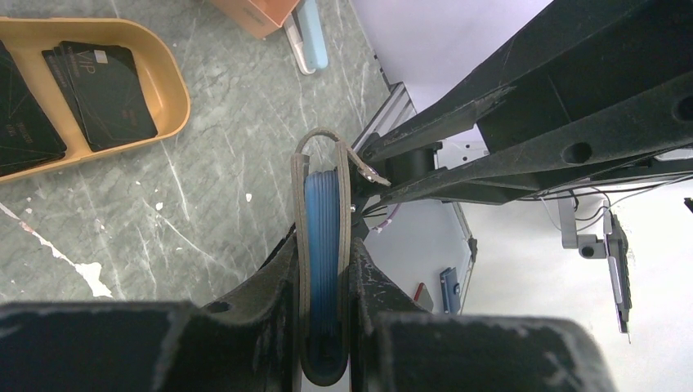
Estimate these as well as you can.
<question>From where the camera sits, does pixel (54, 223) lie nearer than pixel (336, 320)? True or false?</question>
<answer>False</answer>
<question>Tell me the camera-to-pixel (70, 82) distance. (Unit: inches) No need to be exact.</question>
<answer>11 inches</answer>
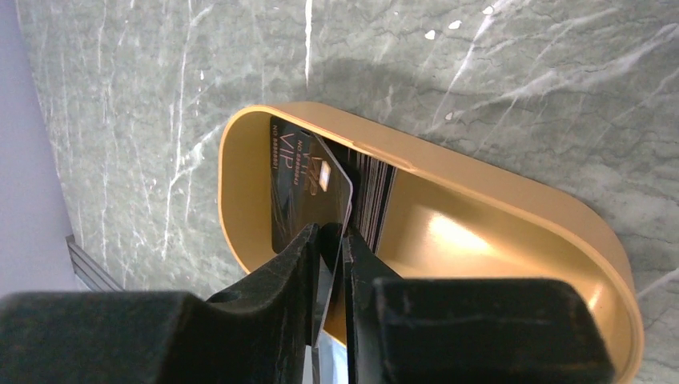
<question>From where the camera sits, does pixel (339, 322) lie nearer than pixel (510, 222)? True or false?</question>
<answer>False</answer>
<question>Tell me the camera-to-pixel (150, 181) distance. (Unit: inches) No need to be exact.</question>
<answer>14 inches</answer>
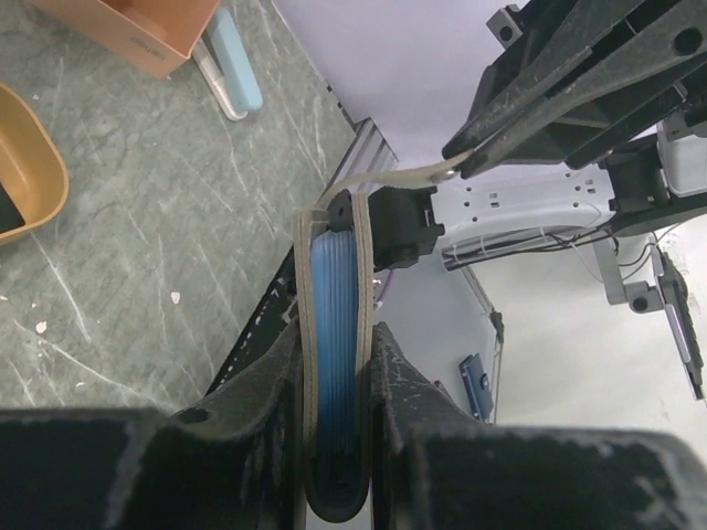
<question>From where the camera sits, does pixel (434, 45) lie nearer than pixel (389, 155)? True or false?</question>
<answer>True</answer>
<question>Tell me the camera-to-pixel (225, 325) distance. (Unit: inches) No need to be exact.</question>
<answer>18 inches</answer>
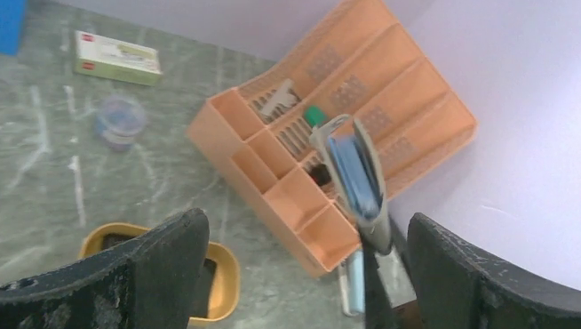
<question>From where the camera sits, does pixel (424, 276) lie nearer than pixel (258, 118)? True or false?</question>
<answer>True</answer>
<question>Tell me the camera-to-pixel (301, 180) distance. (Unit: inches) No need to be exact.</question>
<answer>25 inches</answer>
